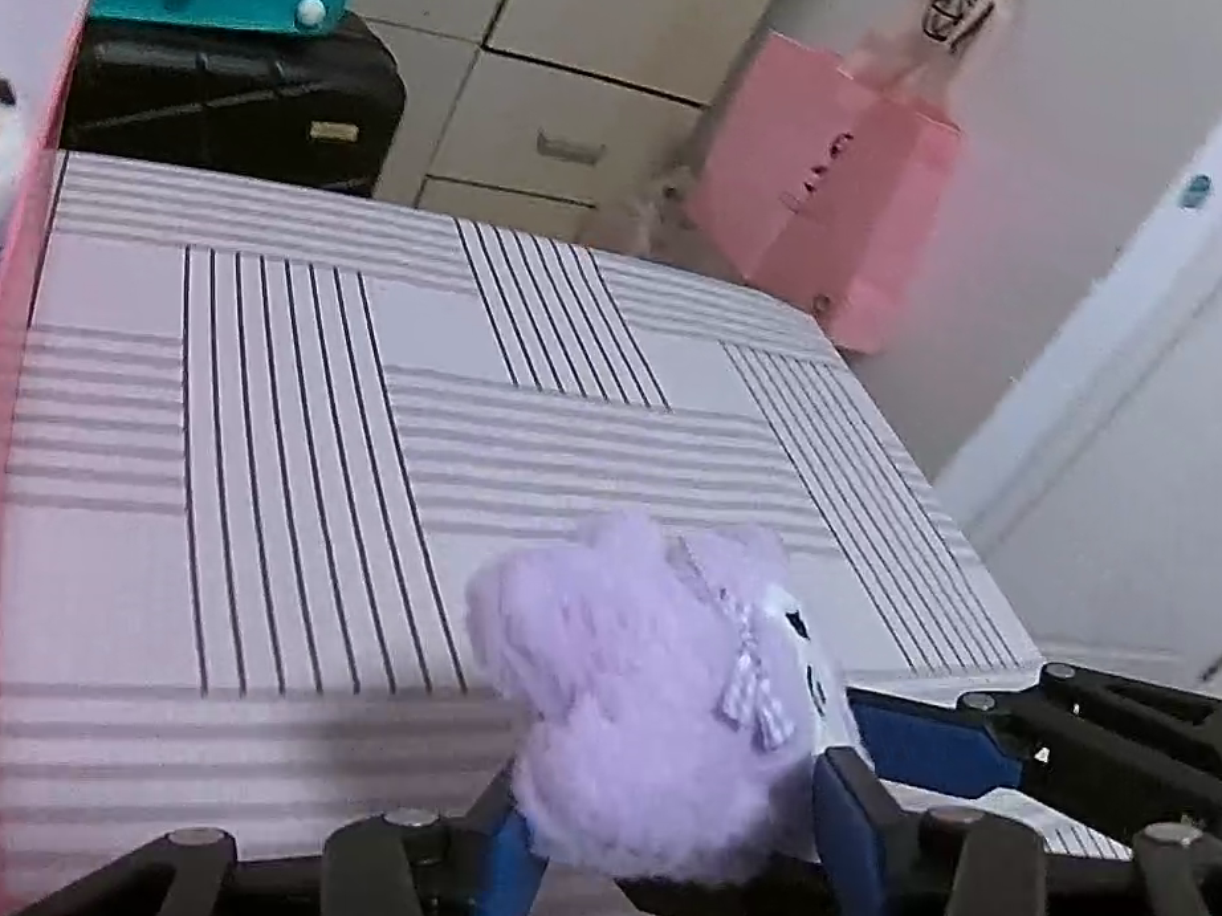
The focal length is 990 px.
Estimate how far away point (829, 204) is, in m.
0.97
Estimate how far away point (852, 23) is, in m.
1.06
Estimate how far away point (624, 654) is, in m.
0.14
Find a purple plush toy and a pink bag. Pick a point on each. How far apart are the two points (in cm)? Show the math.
Purple plush toy: pixel (680, 689), depth ≈ 14.5 cm
Pink bag: pixel (829, 170), depth ≈ 97.0 cm
Difference across the image ≈ 43.9 cm
Depth difference = 97.0 − 14.5 = 82.5 cm
Distance = √(difference across the image² + depth difference²) = √(43.9² + 82.5²) = 93.5 cm
